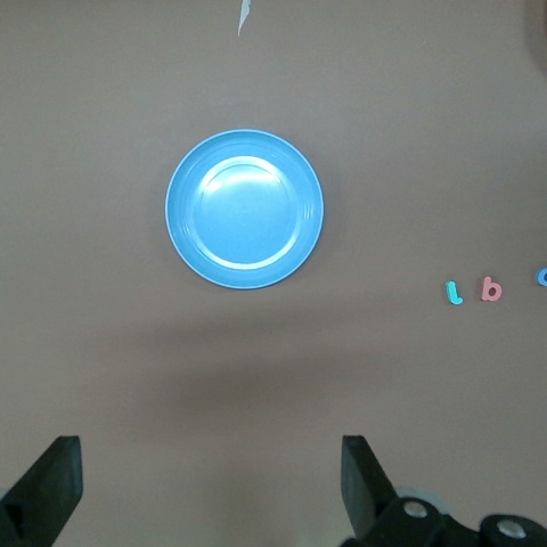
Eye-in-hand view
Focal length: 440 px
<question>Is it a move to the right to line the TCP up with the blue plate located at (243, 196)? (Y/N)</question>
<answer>Y</answer>
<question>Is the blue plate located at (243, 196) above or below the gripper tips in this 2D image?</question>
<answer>above</answer>
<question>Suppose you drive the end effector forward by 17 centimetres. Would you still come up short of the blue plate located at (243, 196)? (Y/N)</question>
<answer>Y</answer>
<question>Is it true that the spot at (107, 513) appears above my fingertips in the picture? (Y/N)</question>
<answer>N</answer>
